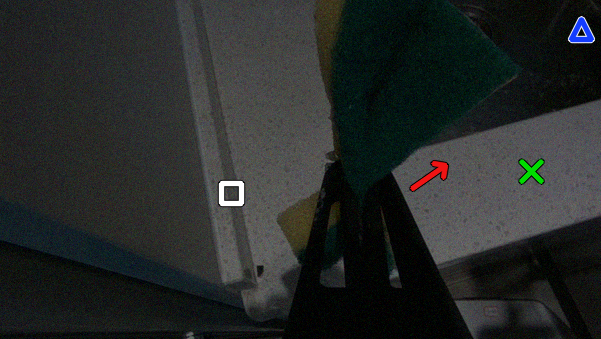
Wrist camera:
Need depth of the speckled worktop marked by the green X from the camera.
31.4 cm
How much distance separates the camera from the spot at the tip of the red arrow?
32.3 cm
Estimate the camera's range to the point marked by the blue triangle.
62.1 cm
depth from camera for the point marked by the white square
30.6 cm
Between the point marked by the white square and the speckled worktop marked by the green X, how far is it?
25.5 cm
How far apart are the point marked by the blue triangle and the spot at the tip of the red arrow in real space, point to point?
51.6 cm
